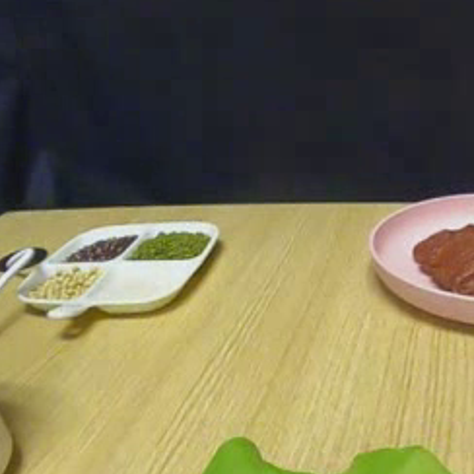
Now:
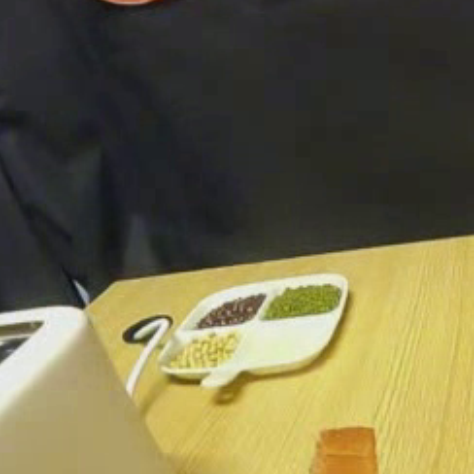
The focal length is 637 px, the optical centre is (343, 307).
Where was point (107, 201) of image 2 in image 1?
[18, 133]
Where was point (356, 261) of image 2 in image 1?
[237, 214]
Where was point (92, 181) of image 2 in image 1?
[5, 112]
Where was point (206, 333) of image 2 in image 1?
[71, 267]
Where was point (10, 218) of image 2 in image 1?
out of view
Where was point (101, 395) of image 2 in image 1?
out of view
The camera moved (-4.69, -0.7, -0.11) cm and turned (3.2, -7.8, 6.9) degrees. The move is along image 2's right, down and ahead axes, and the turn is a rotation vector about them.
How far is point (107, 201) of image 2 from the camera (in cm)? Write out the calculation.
In image 1: (18, 133)
Lens distortion: too large to triangulate
Estimated depth ≈ 100.2 cm
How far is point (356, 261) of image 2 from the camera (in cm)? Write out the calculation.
In image 1: (237, 214)
Lens distortion: too large to triangulate
Estimated depth ≈ 69.8 cm
